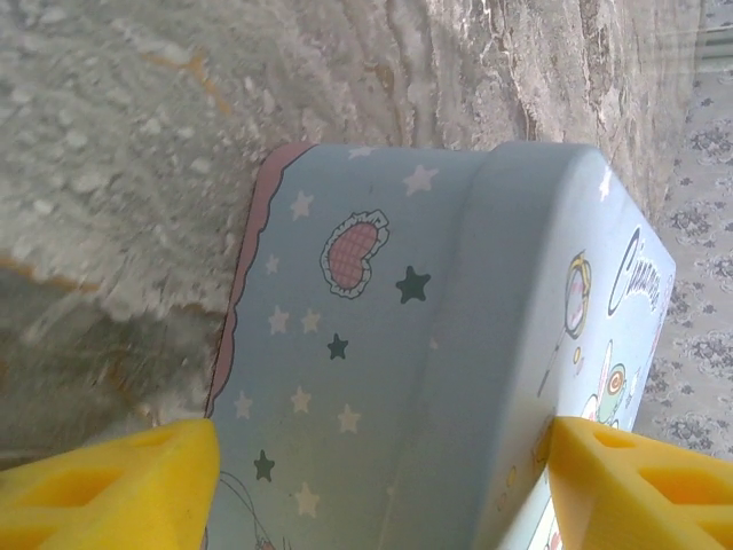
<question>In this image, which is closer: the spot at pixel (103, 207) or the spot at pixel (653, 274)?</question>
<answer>spot at pixel (103, 207)</answer>
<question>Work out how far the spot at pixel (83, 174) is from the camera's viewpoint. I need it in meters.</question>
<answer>0.083</answer>
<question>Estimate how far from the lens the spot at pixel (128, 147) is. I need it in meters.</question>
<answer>0.088</answer>
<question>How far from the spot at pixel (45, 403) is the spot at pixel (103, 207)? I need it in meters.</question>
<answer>0.040</answer>
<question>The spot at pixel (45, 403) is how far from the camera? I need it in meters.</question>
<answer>0.086</answer>
